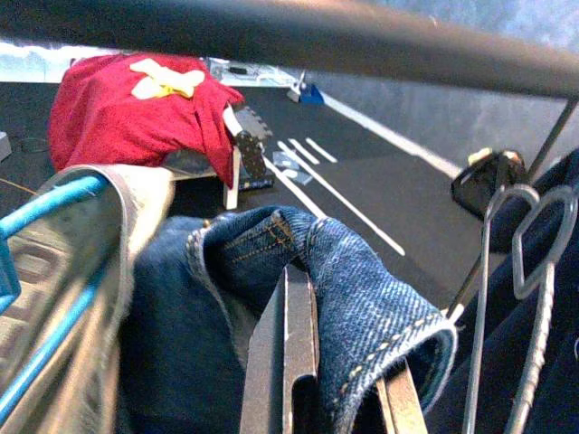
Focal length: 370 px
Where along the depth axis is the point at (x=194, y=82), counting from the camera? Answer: 1.28 m
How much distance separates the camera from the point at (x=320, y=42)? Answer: 0.08 m
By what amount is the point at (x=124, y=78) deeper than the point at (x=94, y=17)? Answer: 1.17 m
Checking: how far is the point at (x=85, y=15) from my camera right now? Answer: 0.07 m
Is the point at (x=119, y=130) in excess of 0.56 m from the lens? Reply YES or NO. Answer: YES
